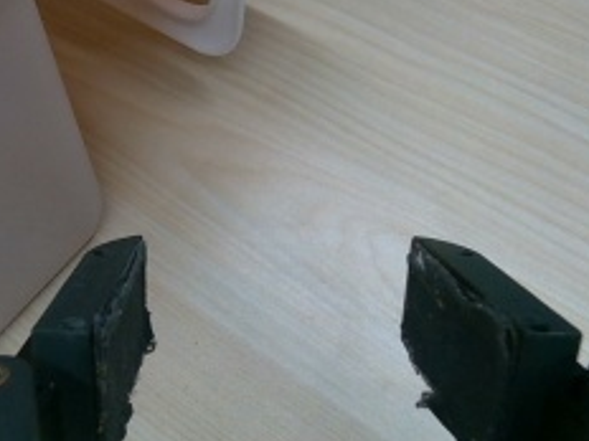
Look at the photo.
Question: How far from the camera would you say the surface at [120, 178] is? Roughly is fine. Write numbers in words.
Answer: twenty-four centimetres

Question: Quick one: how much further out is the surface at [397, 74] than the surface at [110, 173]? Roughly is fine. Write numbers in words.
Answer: four centimetres

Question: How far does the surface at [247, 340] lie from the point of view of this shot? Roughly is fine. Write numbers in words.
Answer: twenty-one centimetres

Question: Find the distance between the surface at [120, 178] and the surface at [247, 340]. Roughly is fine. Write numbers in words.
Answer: nine centimetres

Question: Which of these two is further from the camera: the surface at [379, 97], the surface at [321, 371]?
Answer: the surface at [379, 97]

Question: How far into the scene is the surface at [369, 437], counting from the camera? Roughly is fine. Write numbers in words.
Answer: twenty centimetres

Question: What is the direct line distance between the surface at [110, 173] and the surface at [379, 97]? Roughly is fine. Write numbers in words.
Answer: thirteen centimetres

